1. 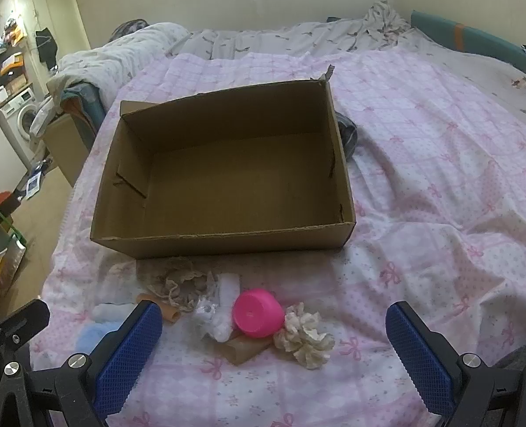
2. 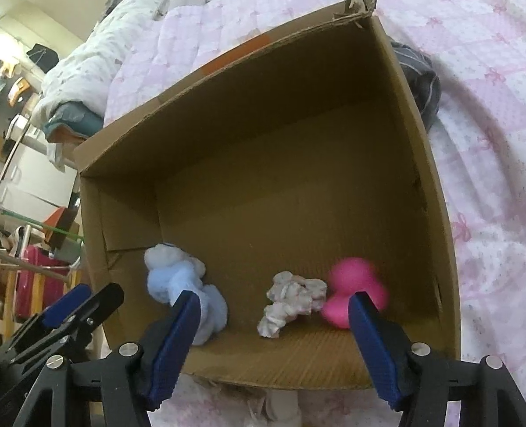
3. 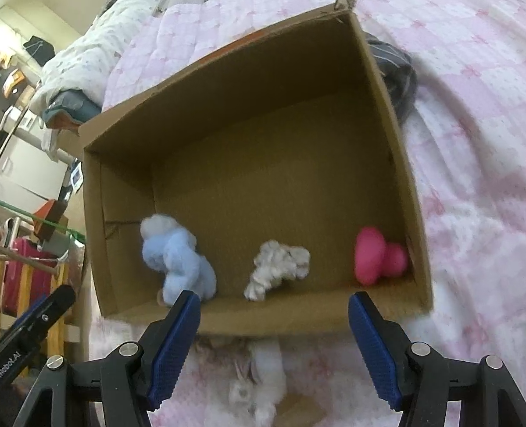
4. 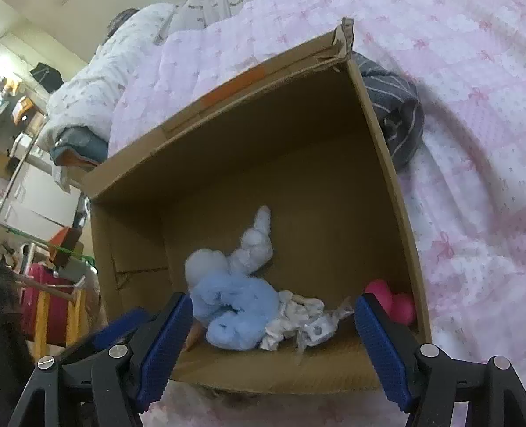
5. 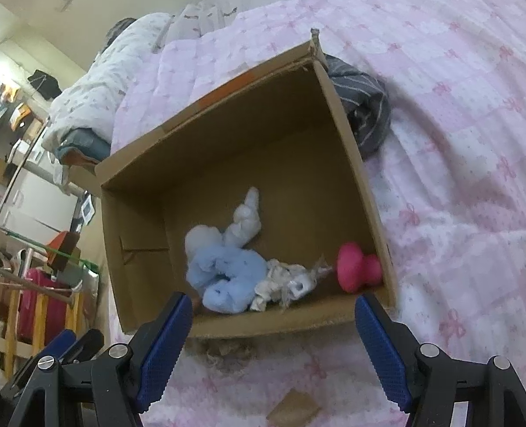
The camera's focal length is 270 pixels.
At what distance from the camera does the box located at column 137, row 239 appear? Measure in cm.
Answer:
32.3cm.
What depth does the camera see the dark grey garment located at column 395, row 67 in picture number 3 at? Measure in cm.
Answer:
20.7cm.
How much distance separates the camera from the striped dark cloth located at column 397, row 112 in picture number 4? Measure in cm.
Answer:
21.5cm.
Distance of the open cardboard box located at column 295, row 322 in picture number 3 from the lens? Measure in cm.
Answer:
15.2cm.
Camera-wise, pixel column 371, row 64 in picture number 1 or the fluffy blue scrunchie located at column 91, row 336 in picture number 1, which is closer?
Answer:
The fluffy blue scrunchie located at column 91, row 336 in picture number 1.
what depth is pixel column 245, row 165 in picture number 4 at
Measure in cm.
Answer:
26.4cm.
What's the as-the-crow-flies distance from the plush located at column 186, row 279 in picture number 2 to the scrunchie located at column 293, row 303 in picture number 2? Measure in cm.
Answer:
8.4cm.
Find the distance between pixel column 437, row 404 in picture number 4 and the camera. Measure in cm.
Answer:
4.6cm.
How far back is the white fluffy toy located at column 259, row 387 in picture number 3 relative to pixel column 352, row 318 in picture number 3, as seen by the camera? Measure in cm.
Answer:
8.0cm.
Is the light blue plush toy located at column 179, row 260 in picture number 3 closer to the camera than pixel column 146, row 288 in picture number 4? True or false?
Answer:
True.
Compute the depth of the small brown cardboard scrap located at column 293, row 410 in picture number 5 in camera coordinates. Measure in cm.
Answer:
20.2cm.
